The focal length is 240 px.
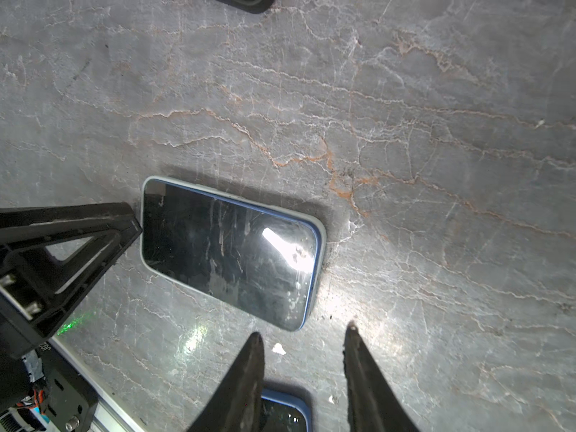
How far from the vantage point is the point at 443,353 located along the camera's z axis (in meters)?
0.147

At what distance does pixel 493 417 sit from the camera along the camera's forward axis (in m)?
0.142

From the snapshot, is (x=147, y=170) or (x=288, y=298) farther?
(x=147, y=170)

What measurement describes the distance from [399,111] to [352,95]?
0.095 ft

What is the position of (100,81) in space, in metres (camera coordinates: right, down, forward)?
(-0.160, -0.108, 0.216)

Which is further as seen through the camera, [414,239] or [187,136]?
[187,136]

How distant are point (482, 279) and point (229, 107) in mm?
189

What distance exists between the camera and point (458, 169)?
12.9cm

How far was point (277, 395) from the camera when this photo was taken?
0.190 meters

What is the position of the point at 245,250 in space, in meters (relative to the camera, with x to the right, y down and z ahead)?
(-0.028, 0.022, 0.172)

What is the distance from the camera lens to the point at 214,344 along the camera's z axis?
214 mm

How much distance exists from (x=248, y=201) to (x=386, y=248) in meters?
0.099

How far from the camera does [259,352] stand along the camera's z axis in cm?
9.1

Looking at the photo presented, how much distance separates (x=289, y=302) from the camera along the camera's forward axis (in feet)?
0.546

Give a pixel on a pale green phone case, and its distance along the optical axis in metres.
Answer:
(147, 254), 0.209 metres

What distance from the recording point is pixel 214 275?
0.186 meters

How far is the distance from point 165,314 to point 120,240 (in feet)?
0.264

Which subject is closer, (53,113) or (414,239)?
(414,239)
